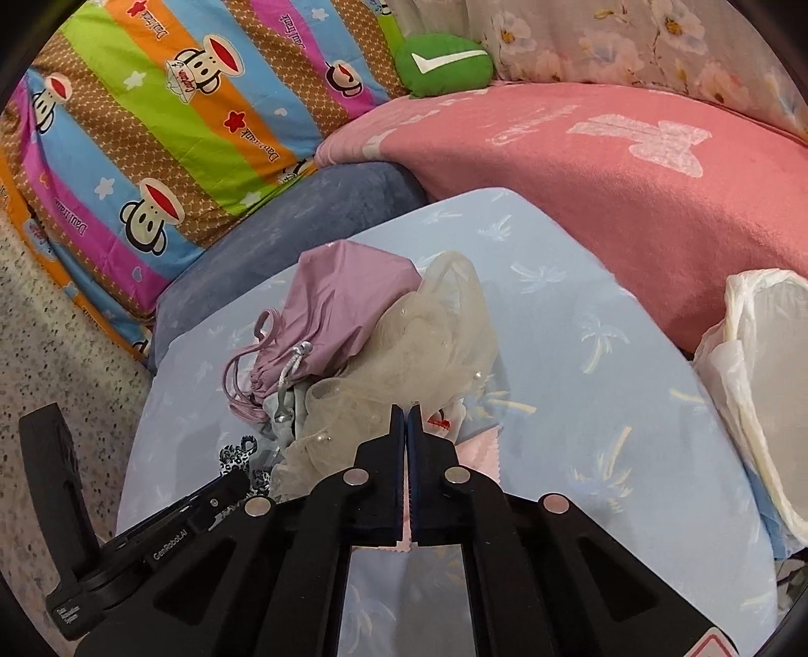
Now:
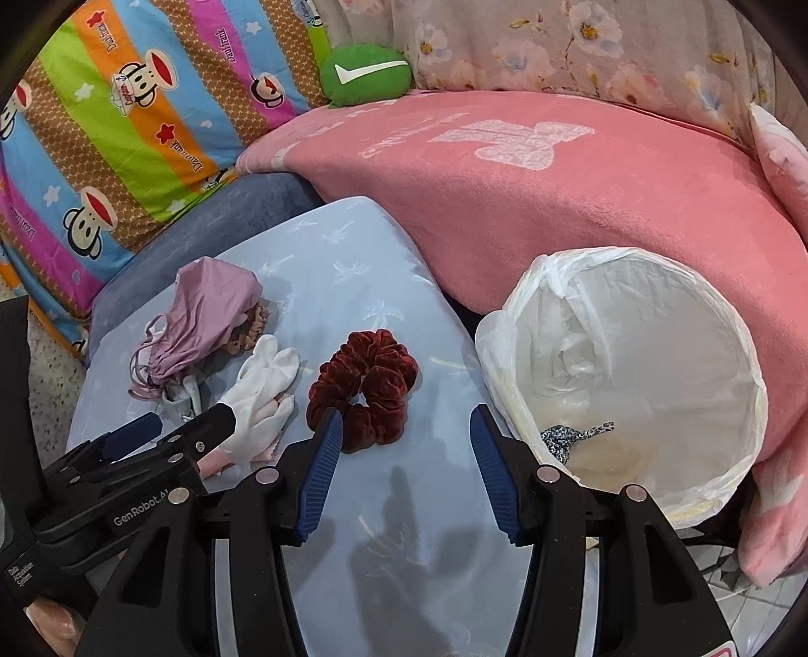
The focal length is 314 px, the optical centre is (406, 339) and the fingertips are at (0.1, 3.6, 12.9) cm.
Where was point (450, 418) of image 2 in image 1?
[706, 461]
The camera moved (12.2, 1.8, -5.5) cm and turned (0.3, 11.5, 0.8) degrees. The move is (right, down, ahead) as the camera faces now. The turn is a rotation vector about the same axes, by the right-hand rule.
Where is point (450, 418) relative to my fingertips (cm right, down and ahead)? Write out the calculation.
Same point in image 1: (706, 461)
Lens distortion: too large to triangulate
Depth: about 19.7 cm
Right of the camera: about 2.9 cm
Down from the camera: about 5.1 cm
From the fingertips = (right, down, depth) - fingertips = (2.9, 5.1, 19.7) - (0.1, 3.6, 12.9) = (2.8, 1.5, 6.8) cm
Would the fingertips close on that exact spot? no
